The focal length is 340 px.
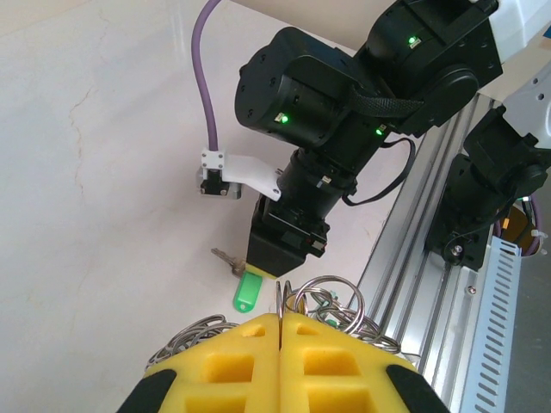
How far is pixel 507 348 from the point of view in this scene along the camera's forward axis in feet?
1.193

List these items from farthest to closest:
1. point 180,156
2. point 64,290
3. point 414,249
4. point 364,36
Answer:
1. point 364,36
2. point 180,156
3. point 414,249
4. point 64,290

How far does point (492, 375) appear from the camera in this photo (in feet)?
1.131

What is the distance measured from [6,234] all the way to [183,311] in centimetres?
21.8

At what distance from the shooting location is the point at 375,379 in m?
0.060

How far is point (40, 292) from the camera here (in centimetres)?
33.7

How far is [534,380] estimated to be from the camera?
1.141 feet

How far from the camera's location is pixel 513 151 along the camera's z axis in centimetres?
35.1

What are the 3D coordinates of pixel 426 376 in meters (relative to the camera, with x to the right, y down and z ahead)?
(0.151, 0.171, 0.337)

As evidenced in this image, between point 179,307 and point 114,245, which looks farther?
point 114,245

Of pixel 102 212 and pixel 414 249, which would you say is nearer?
pixel 102 212

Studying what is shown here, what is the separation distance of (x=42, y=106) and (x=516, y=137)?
2.007 ft

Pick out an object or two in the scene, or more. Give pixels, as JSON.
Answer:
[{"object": "keyring", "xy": [331, 297]}]

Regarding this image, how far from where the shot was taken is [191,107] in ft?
1.727

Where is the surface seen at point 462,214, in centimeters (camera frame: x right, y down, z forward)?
(24.6, 1.1, 44.3)

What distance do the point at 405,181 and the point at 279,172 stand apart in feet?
0.896

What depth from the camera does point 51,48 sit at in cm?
57.1

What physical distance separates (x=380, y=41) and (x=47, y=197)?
1.311 feet
